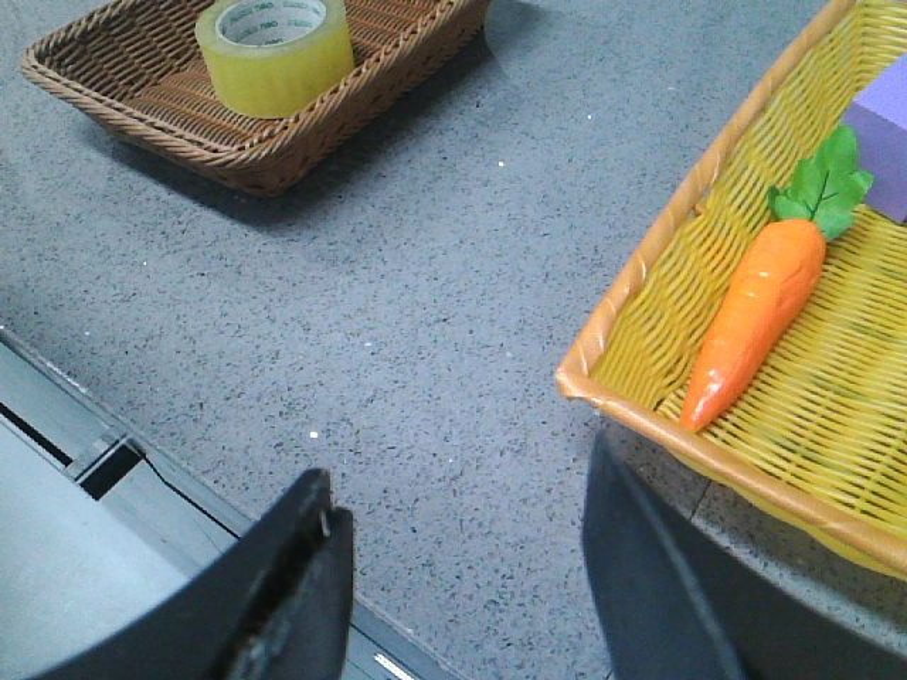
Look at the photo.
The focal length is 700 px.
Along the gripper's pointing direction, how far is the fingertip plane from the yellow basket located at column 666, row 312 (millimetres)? Estimated 226 mm.
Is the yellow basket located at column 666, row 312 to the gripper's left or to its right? Should be right.
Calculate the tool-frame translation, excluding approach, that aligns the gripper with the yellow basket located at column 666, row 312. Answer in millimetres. It's 102 mm right and 44 mm down.
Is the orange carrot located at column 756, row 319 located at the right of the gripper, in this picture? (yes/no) Yes
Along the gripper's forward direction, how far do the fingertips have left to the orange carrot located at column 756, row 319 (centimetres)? 22.6 cm forward.
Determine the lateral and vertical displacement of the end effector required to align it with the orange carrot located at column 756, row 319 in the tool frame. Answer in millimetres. Go 146 mm right and 48 mm down.
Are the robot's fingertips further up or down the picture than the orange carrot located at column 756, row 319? The robot's fingertips are further down in the picture.
